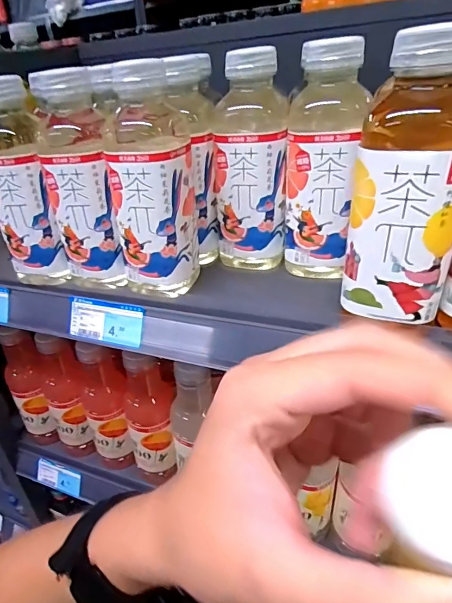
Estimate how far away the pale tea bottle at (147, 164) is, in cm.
35.2
